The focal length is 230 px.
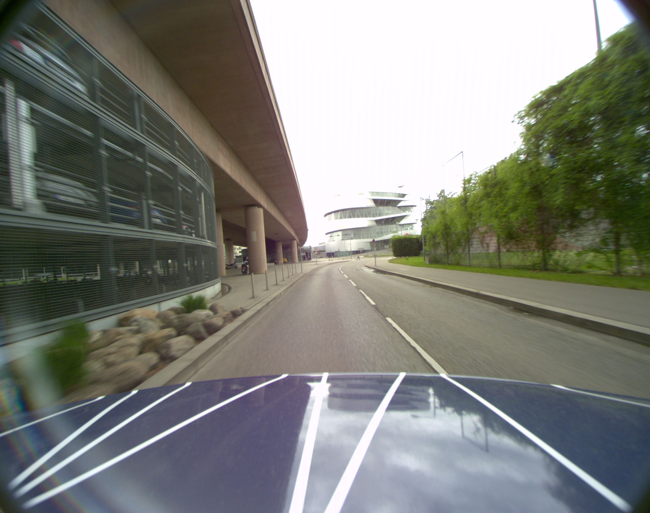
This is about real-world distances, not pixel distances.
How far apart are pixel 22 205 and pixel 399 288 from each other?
11.7 meters

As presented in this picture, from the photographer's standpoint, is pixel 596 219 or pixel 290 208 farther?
pixel 290 208

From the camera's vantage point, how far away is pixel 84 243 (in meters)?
5.09

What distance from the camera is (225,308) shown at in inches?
296

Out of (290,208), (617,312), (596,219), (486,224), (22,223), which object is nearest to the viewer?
(22,223)

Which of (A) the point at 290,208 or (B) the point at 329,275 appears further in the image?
(A) the point at 290,208

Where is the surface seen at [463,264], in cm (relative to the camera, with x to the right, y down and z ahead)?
(993, 40, 1657)

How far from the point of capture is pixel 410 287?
11448mm

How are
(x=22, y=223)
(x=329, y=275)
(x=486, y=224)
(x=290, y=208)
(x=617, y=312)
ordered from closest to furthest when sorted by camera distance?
(x=22, y=223) < (x=617, y=312) < (x=486, y=224) < (x=329, y=275) < (x=290, y=208)

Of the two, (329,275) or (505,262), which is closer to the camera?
(505,262)

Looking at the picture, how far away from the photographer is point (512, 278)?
400 inches

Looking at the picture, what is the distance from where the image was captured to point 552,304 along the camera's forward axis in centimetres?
585

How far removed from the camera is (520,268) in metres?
12.0

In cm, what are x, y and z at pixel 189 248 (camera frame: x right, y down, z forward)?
(-508, -40, 850)

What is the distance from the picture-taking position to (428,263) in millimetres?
21126

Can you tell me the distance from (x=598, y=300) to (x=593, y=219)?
481cm

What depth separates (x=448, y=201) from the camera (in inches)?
841

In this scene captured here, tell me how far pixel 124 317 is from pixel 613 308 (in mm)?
11110

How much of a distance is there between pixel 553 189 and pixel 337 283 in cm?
1103

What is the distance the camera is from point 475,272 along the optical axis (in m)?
13.8

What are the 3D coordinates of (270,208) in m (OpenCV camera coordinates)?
(-7.43, -6.86, 30.63)

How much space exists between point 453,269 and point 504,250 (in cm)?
374

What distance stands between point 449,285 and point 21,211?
12.3 metres
